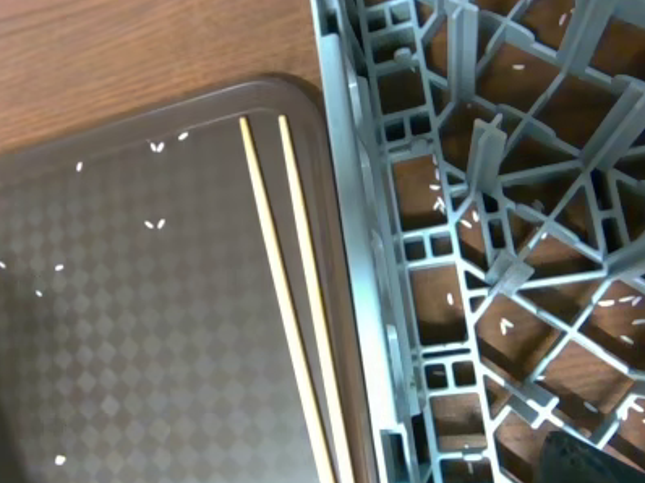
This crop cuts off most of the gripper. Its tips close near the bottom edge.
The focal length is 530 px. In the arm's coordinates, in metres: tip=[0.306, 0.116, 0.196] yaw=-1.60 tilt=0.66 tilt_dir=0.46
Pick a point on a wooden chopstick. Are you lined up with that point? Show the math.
Wooden chopstick: at (290, 321)
Spot straight below the gripper: (366, 421)
Error right in the image ≈ -0.058 m
Error up in the image ≈ 0.045 m
Image right, in the arm's axes = (cos(yaw), sin(yaw)) = (cos(-1.60), sin(-1.60)) = (-0.029, -1.000)
Image up, in the arm's axes = (-sin(yaw), cos(yaw)) = (1.000, -0.029)
Move = error right × image right + error up × image up = -0.058 × (-0.029, -1.000) + 0.045 × (1.000, -0.029) = (0.047, 0.057) m
Target = tip + move = (0.306, 0.116) + (0.047, 0.057) = (0.353, 0.173) m
Distance to move = √(0.047² + 0.057²) = 0.074 m
Lined up (within 0.02 m)? 0.074 ≥ 0.02, so no
